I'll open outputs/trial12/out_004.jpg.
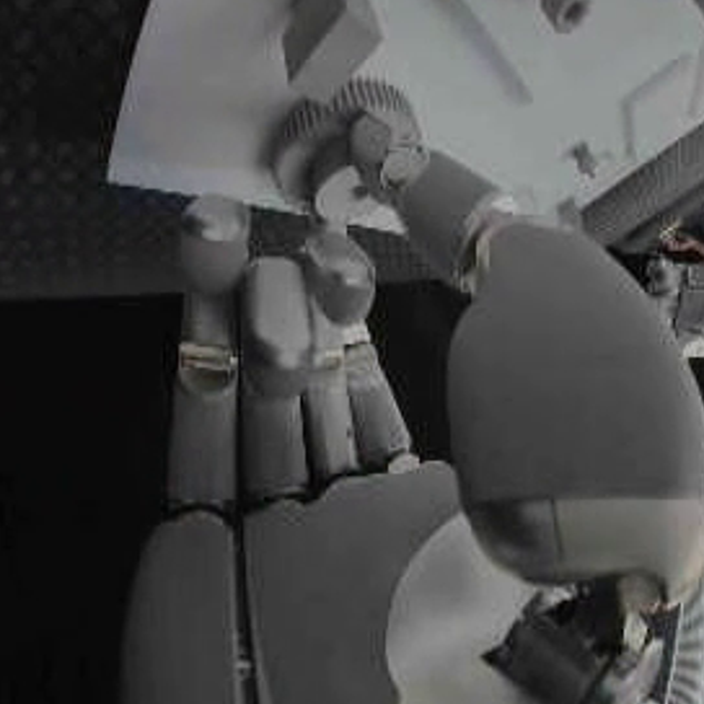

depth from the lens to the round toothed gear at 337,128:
107 mm
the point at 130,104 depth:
86 mm
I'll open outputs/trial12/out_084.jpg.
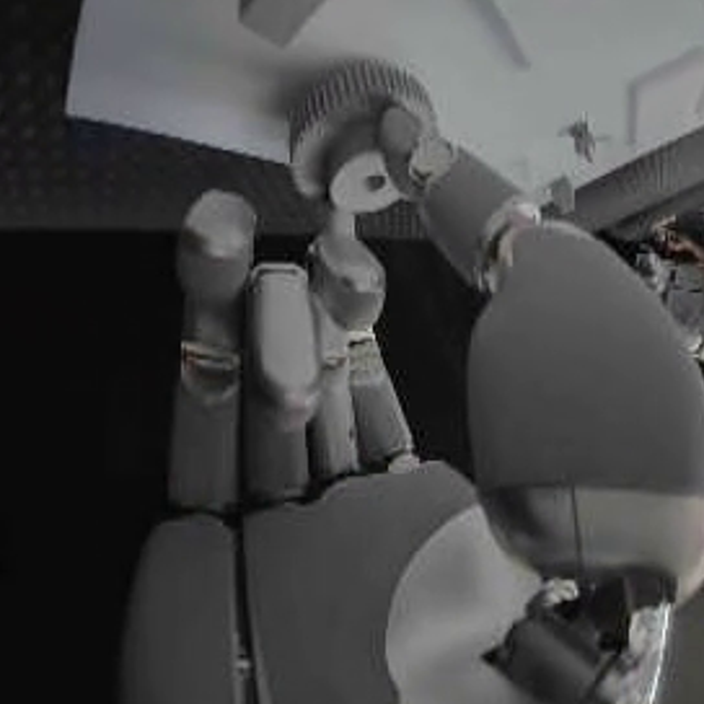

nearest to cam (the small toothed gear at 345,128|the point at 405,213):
The small toothed gear at 345,128
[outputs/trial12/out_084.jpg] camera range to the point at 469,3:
84 mm
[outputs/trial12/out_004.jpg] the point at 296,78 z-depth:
68 mm
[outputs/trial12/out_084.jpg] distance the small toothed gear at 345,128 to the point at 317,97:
14 mm
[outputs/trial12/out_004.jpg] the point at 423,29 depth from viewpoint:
90 mm
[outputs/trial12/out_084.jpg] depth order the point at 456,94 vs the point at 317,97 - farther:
The point at 456,94
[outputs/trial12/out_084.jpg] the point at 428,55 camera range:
106 mm
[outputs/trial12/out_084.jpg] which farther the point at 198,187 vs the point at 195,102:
The point at 198,187
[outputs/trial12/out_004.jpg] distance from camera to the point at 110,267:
157 mm
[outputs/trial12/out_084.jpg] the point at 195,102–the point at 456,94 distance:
110 mm
